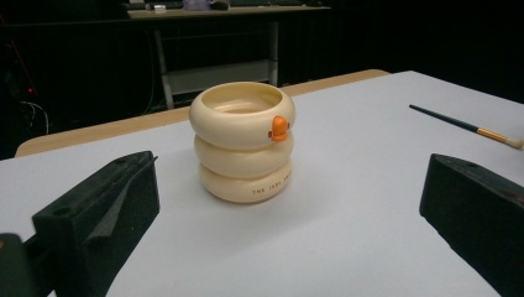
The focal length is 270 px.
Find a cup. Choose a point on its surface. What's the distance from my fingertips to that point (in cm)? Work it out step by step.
Where the fingertips would meet: pixel (285, 166), depth ~ 11.4 cm
Cup: pixel (244, 141), depth ~ 22.9 cm
Forward = object depth - fingertip depth = 22.9 - 11.4 = 11.5 cm
Right of the fingertips ~ -2.5 cm
Down from the fingertips ~ -1.4 cm
Total distance = sqrt(forward**2 + right**2 + down**2) = sqrt(11.5**2 + (-2.5)**2 + (-1.4)**2) = 11.9 cm
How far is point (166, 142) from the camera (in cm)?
37.5
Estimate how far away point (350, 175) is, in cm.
31.5
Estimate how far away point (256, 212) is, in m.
0.265
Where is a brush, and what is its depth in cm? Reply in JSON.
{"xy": [467, 128], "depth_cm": 40.5}
